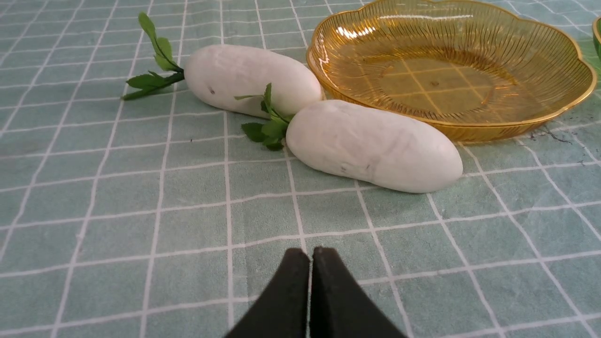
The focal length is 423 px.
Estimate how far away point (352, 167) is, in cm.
30.1
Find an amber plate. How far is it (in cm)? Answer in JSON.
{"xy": [450, 84], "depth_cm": 42.5}
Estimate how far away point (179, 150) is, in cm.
34.9
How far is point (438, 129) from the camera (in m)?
0.329
